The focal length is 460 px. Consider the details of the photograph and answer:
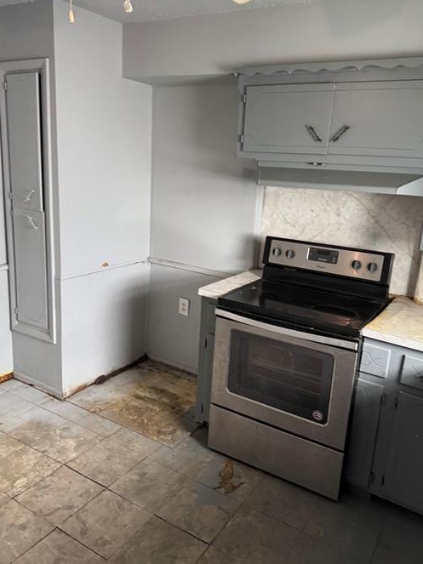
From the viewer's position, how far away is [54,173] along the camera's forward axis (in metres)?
2.61

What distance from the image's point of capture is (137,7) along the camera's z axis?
242cm

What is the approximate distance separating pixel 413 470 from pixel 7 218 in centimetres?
264

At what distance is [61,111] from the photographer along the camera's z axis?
255cm

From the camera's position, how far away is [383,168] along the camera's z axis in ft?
6.78

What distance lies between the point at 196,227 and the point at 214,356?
42.1 inches

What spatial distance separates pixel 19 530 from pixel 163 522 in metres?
0.61

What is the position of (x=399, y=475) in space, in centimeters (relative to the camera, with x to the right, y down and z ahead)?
(84, 86, 206)

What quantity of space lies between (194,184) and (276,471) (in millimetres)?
1831

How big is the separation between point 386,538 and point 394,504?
0.20 m

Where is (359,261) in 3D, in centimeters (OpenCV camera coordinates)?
(79, -11, 244)

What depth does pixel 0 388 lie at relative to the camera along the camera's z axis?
3071 millimetres

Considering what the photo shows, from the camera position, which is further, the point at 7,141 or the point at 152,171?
the point at 152,171

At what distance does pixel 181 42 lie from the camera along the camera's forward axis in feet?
8.49

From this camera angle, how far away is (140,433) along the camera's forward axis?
2670 millimetres

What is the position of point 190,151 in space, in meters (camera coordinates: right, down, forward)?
(-0.14, -0.88, 3.05)

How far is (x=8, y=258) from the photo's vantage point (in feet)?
9.72

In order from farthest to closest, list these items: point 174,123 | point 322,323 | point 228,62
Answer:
point 174,123
point 228,62
point 322,323

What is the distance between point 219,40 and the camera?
8.05 feet

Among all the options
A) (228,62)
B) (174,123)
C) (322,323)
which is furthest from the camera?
(174,123)

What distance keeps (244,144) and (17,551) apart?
2.11 meters

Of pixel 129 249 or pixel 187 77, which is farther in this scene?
pixel 129 249

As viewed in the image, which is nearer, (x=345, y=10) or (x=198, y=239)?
(x=345, y=10)
